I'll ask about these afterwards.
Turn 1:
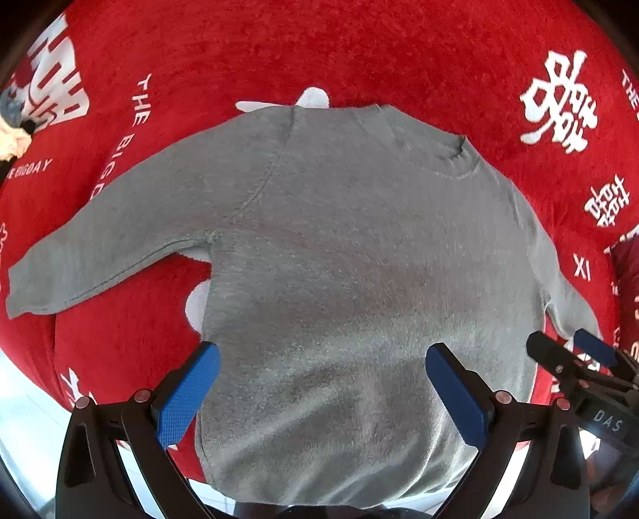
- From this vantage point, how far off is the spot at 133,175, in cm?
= 17.2
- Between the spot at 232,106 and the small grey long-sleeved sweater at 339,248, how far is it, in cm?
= 18.0
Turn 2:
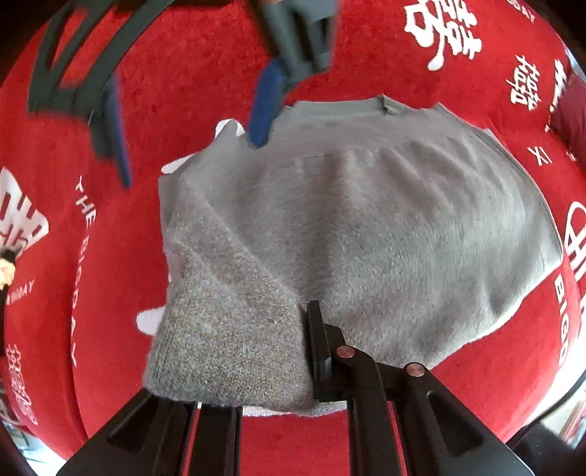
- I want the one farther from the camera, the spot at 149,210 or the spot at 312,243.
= spot at 149,210
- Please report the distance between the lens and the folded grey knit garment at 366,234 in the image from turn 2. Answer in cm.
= 14.7
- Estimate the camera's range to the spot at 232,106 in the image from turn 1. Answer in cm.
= 19.5
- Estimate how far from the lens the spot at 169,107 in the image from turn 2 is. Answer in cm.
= 19.8
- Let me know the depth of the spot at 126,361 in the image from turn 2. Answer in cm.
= 14.8
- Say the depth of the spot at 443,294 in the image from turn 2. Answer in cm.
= 13.4
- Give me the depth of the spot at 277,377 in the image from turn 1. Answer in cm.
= 14.9
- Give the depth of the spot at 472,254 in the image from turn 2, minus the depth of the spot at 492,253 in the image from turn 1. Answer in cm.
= -6.9
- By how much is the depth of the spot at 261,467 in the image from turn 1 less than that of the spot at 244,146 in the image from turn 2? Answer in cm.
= 8.4
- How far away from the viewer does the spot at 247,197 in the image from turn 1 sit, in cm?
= 18.3
